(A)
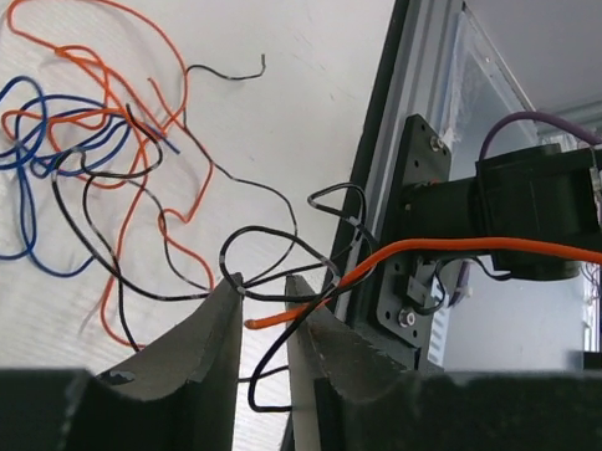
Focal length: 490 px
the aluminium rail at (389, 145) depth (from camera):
16.7 inches
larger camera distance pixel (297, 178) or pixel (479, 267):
pixel (479, 267)
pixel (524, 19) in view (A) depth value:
23.1 inches
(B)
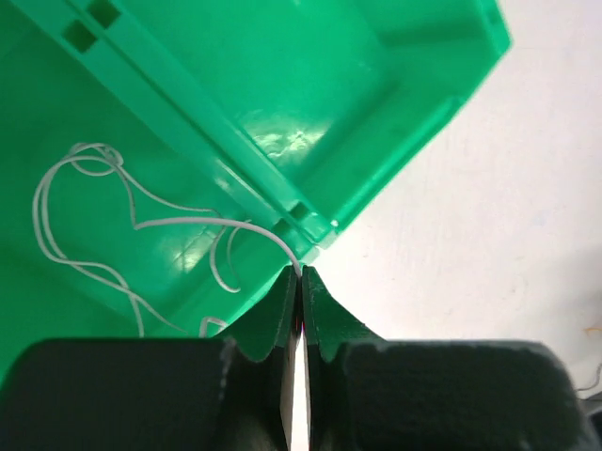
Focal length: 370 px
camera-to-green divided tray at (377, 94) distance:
8.8 inches
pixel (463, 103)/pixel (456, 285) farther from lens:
pixel (456, 285)
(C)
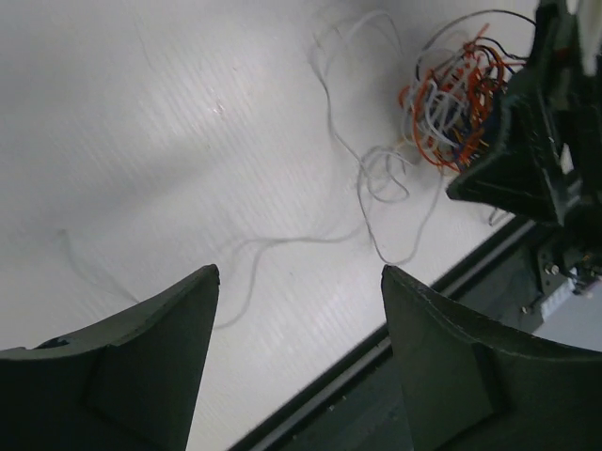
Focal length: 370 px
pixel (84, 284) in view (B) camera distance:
7.9 inches
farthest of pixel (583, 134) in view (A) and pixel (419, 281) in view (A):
pixel (419, 281) in view (A)
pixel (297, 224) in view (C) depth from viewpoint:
10.5 inches
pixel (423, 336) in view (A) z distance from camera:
16.1 inches
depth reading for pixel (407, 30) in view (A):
19.0 inches
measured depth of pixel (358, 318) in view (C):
12.5 inches
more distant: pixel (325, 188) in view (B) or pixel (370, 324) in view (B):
pixel (370, 324) in view (B)
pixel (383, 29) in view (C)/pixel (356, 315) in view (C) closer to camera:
pixel (383, 29) in view (C)
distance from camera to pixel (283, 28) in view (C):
8.8 inches
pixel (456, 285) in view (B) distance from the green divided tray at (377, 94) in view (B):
7.4 inches
